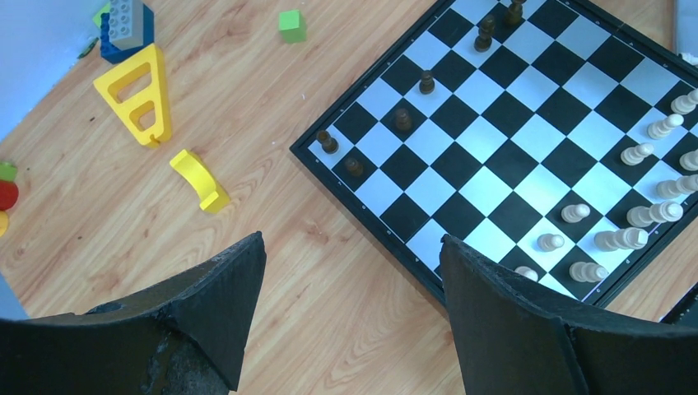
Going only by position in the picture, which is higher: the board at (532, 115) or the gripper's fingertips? the board at (532, 115)
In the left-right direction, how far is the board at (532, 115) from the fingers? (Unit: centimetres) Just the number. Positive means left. -17
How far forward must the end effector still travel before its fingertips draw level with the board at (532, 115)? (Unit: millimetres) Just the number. 198
